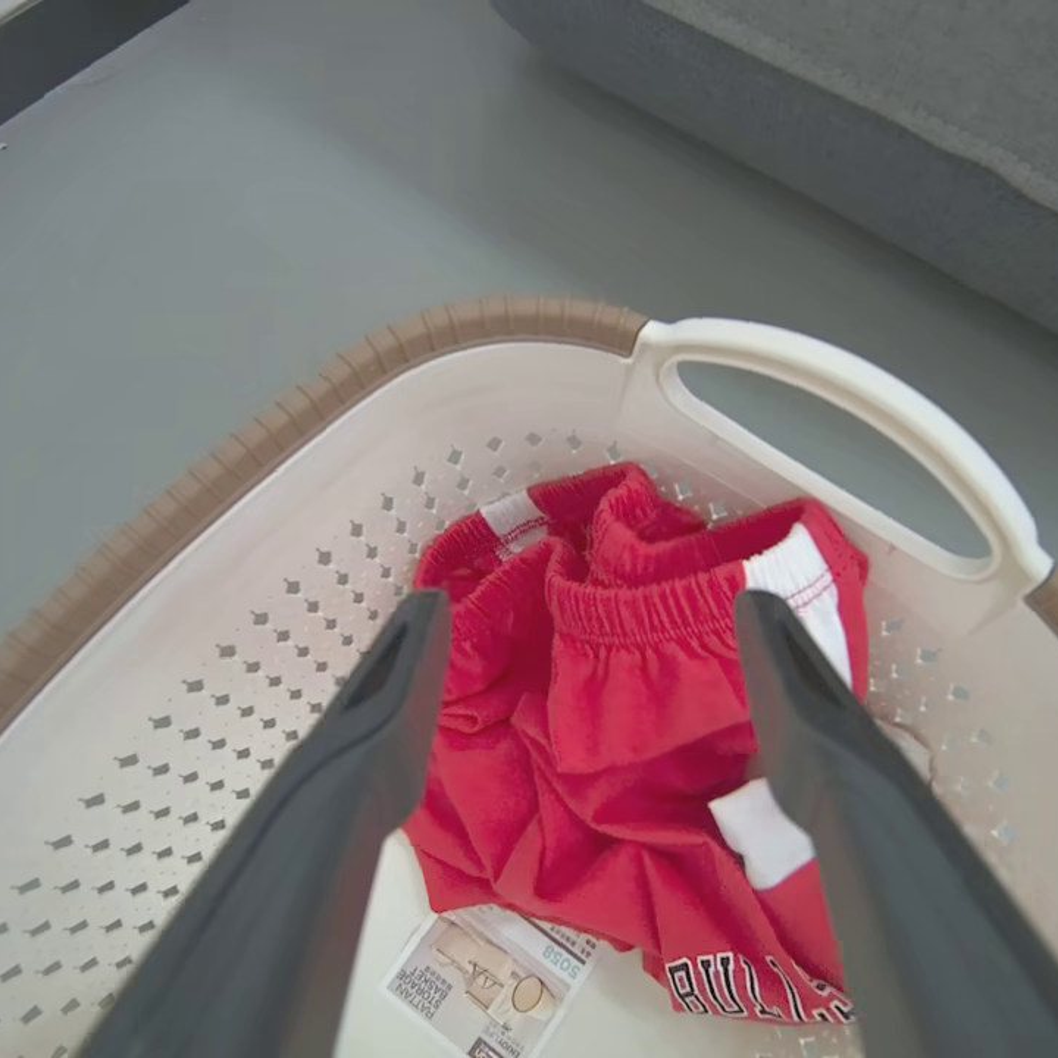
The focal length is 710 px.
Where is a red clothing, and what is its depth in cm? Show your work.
Location: (610, 733)
Edge pixels: (624, 950), (649, 474)
Apparent span = √((649 - 624)² + (950 - 474)²) = 477 px
True span ≈ 15.1 cm
Distance from the camera = focal length × true span / apparent span = 710 × 15.1 / 477 = 22.5 cm
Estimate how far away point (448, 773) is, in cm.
24.5
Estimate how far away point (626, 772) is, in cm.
22.4
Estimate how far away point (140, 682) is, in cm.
17.9
